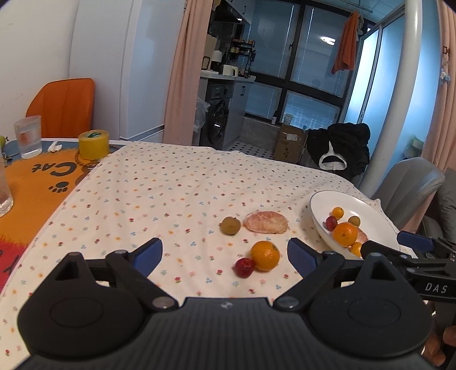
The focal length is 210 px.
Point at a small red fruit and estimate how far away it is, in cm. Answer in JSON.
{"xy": [244, 267], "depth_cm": 24.2}
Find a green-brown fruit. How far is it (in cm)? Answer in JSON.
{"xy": [230, 225], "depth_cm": 29.8}
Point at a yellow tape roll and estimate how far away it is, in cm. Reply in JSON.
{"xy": [93, 145], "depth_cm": 40.4}
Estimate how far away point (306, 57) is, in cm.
218.9
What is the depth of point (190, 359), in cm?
3.8
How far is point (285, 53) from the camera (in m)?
2.277
